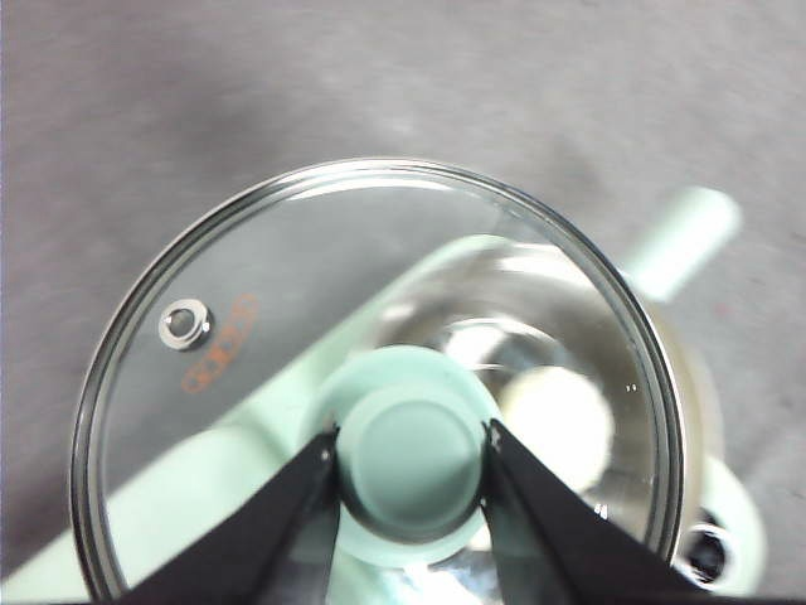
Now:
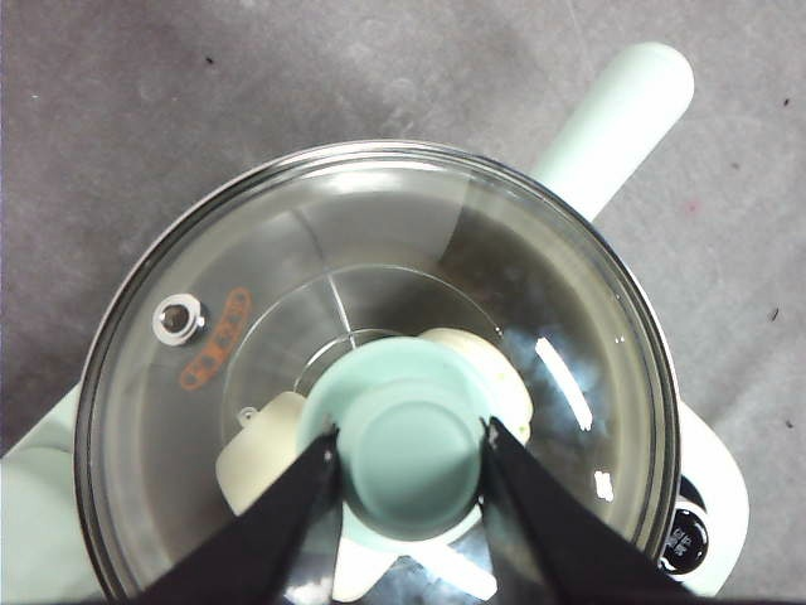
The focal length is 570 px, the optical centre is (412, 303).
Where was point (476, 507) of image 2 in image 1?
moved
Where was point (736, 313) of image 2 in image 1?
[755, 397]
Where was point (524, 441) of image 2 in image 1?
[612, 448]
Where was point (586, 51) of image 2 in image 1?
[644, 185]
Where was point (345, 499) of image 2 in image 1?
moved
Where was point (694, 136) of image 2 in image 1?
[725, 256]
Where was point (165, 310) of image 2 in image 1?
moved
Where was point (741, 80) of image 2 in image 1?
[763, 217]
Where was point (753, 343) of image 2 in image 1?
[769, 423]
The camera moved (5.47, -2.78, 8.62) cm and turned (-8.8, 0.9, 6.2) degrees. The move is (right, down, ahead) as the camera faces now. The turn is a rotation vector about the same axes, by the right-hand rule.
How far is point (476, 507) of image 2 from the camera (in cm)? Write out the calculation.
In image 1: it moved, so can't triangulate
Depth by eye ≈ 11.2 cm
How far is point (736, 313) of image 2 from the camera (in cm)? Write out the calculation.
In image 1: (755, 397)
Lens distortion: small
Corrected for the turn = (755, 397) rotated by (8.8, -0.9, -6.2) degrees = (743, 272)
Shift in y = 272 − 313 = -41 px
Pixels from centre = 272 − 303 = -31 px
Depth = (focal length × move down − pixels from centre × move ahead) ÷ shift = (570 × (-2.78) − (-31) × 8.62) ÷ (-41) = (-1584.6 − (-267.22)) ÷ (-41) = -1317.38 ÷ (-41) = 32.1 cm
